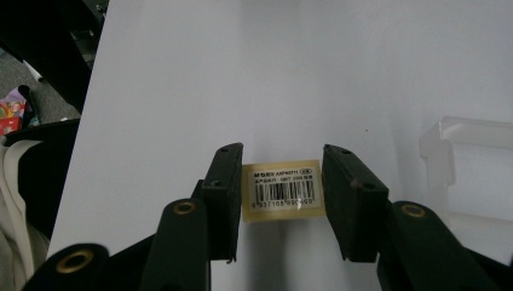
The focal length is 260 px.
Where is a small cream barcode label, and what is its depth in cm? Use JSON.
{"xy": [282, 187], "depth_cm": 8.7}
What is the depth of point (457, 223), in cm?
11.6
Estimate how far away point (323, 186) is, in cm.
9.0
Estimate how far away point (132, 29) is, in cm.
17.8
